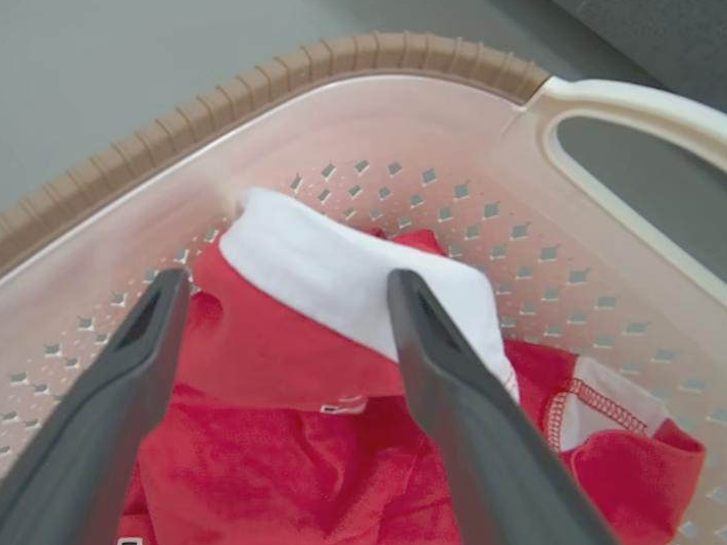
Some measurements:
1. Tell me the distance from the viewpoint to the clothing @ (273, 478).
14.5 centimeters
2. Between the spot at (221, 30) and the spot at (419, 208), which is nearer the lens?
the spot at (419, 208)
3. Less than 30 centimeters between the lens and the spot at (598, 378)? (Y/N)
Y
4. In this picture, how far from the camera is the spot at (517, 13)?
37.1 centimeters
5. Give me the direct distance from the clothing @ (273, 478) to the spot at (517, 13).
36.0 centimeters
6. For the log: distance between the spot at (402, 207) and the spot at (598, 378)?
9.7 centimeters
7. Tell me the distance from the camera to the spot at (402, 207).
20.3 centimeters
